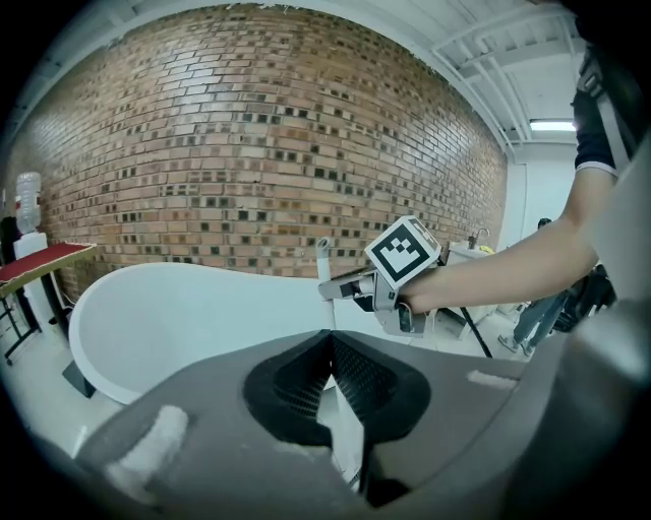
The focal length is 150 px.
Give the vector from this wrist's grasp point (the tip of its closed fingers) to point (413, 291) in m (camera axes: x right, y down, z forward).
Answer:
(0.111, -0.006, 0.080)

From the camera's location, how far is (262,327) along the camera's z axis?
2.037ft

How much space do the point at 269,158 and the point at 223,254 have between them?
518 millimetres

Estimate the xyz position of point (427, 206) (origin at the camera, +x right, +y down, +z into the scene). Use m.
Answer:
(0.762, -0.386, 0.994)

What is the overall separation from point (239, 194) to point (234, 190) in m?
0.031

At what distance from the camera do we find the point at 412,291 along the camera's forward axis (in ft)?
0.625

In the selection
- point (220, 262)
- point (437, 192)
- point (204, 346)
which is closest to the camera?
point (204, 346)

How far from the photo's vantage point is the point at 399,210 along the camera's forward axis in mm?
923

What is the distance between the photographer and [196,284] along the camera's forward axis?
60.0cm

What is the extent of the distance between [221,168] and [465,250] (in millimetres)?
1840

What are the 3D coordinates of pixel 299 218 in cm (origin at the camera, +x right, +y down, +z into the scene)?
(-13.6, -19.9, 75.4)

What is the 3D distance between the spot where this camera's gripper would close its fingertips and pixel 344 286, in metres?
0.123

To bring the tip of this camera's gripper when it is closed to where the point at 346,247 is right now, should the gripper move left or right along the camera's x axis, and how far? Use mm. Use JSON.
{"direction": "right", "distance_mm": 110}

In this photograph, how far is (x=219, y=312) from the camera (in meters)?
0.601

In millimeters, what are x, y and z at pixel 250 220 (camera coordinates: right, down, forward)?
(-365, -179, 683)

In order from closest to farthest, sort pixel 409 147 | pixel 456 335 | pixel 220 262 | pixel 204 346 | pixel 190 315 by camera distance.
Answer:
1. pixel 204 346
2. pixel 190 315
3. pixel 220 262
4. pixel 409 147
5. pixel 456 335

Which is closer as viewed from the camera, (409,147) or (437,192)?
(409,147)

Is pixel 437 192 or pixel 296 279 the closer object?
pixel 296 279

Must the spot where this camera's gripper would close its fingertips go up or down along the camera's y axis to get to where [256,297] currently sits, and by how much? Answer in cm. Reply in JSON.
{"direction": "down", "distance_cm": 14.3}

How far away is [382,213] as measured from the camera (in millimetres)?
893

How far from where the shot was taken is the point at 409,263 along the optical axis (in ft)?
0.543

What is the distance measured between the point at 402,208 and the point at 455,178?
0.729 meters

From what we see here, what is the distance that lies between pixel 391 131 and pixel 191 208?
3.873ft

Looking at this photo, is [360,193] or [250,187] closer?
[250,187]

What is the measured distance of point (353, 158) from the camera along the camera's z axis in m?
0.733

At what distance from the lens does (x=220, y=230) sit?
0.646 metres

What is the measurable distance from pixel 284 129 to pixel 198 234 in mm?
654
